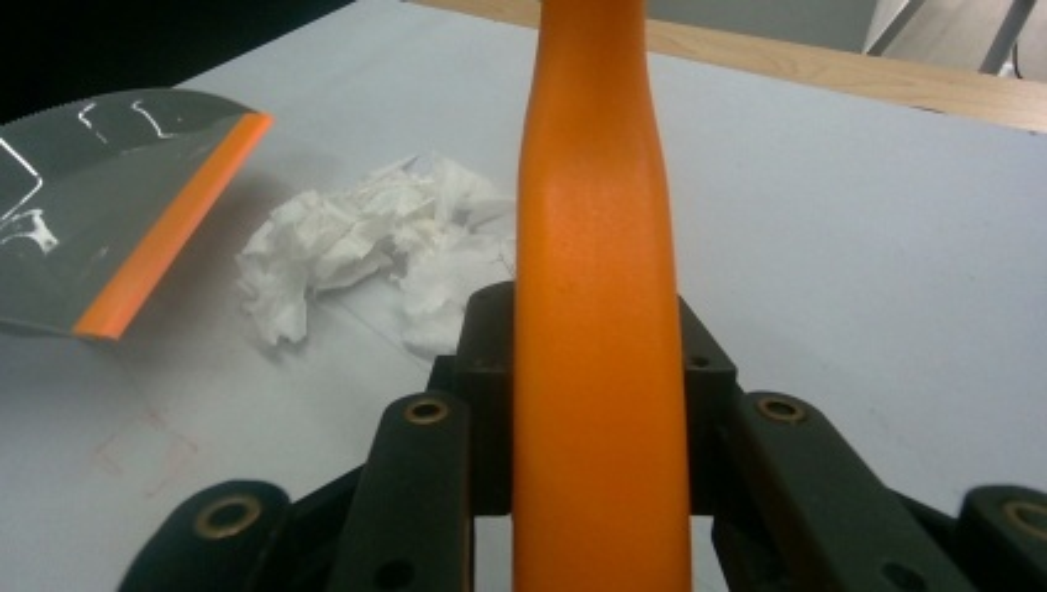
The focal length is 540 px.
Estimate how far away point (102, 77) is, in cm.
47.3
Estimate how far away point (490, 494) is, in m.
0.078
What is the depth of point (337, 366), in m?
0.240
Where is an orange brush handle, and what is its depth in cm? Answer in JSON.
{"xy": [601, 538], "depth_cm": 6.5}
